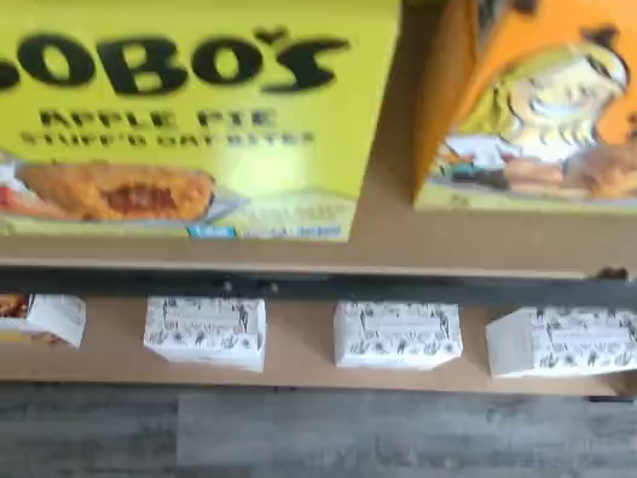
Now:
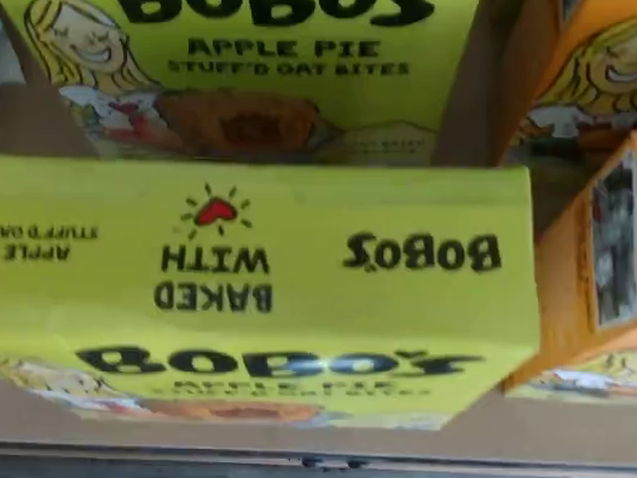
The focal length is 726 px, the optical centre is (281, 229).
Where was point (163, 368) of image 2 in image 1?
[19, 77]
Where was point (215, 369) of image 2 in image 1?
[75, 79]
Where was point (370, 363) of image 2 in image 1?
[234, 60]
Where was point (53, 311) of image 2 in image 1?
out of view
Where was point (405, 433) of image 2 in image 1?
[312, 243]
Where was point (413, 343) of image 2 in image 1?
[271, 14]
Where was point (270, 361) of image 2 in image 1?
[128, 57]
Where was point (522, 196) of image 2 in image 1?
out of view
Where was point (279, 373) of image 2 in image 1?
[144, 85]
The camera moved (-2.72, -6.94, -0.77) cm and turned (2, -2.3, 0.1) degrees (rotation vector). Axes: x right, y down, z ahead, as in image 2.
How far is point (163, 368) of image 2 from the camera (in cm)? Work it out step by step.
In image 1: (19, 77)
Lens distortion: small
Without the rotation = (19, 77) rotated by (-2, 2.3, -0.1) degrees = (53, 106)
Parallax in y = 106 - 368 = -262 px
Pixels from centre = 106 - 229 = -123 px
Depth = (focal length * move down - pixels from centre * move ahead) / parallax = (726 * (-6.94) - (-123) * (-0.77)) / (-262) = (-5038.44 - 94.71) / (-262) = -5133.15 / (-262) = 19.6 cm
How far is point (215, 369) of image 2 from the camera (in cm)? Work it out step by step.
In image 1: (75, 79)
Lens distortion: small
Without the rotation = (75, 79) rotated by (-2, 2.3, -0.1) degrees = (107, 107)
Parallax in y = 107 - 369 = -262 px
Pixels from centre = 107 - 229 = -122 px
Depth = (focal length * move down - pixels from centre * move ahead) / parallax = (726 * (-6.94) - (-122) * (-0.77)) / (-262) = (-5038.44 - 93.94) / (-262) = -5132.38 / (-262) = 19.6 cm
